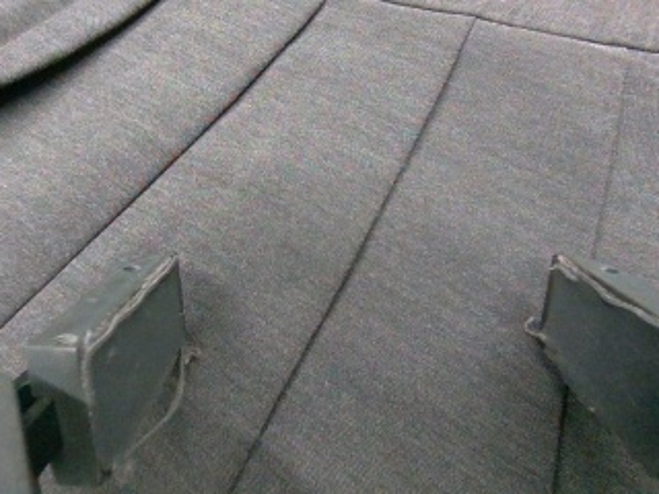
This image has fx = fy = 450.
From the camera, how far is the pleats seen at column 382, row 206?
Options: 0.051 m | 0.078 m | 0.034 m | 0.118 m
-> 0.118 m
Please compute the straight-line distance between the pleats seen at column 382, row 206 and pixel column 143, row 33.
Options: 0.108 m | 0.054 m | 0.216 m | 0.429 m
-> 0.108 m
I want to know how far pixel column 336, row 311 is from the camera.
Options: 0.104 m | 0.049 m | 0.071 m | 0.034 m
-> 0.104 m
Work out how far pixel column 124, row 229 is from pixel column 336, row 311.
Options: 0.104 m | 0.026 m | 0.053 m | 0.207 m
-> 0.053 m
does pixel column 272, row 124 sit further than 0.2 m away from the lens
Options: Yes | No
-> No
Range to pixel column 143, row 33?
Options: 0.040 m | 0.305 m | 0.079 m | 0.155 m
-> 0.155 m
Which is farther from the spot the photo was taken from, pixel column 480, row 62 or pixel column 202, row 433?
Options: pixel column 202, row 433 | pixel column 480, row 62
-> pixel column 480, row 62
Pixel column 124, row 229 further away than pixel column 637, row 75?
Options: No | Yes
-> No
